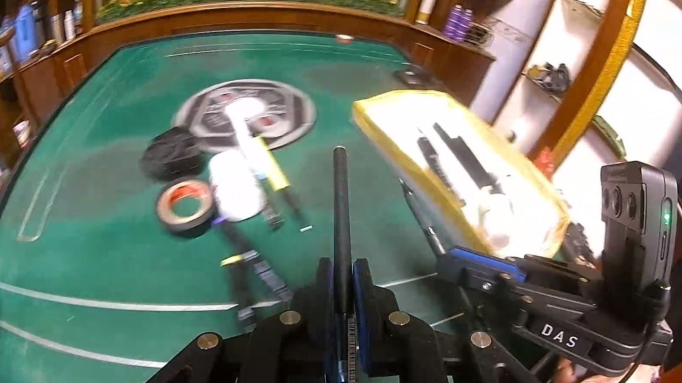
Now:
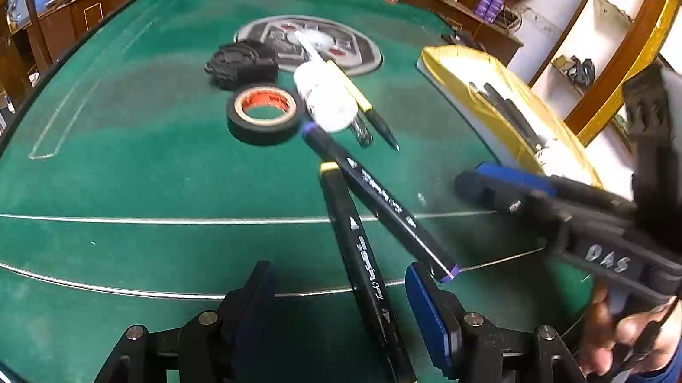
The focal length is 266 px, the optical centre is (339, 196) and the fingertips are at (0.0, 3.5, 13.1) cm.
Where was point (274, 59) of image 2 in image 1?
[197, 147]
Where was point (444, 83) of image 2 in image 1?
[375, 138]
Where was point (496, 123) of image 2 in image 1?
[422, 178]
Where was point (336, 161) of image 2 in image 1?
[238, 253]
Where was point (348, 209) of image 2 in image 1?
[242, 300]
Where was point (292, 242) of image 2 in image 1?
[203, 325]
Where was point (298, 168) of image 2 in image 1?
[210, 259]
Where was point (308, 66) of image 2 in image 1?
[222, 156]
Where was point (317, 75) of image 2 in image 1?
[227, 166]
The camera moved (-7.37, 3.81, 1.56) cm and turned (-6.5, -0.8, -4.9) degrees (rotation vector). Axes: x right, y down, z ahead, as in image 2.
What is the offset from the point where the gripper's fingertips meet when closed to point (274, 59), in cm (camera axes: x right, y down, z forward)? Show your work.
Match in image 1: (197, 147)
Lens distortion: too large to triangulate
Depth: about 21.0 cm
Right of the camera: about -5.8 cm
Down from the camera: about -12.1 cm
From the fingertips = (right, down, depth) - fingertips = (-5.8, -12.1, 21.0) - (0.0, 3.5, 13.1) = (-5.8, -15.6, 7.9) cm
Between the fingers? no
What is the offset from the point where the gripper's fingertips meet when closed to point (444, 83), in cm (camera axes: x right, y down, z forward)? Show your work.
Match in image 1: (375, 138)
Lens distortion: too large to triangulate
Depth: about 28.7 cm
Right of the camera: about 12.9 cm
Down from the camera: about -13.8 cm
From the fingertips = (right, down, depth) - fingertips = (12.9, -13.8, 28.7) - (0.0, 3.5, 13.1) = (12.9, -17.3, 15.6) cm
Between the fingers? no
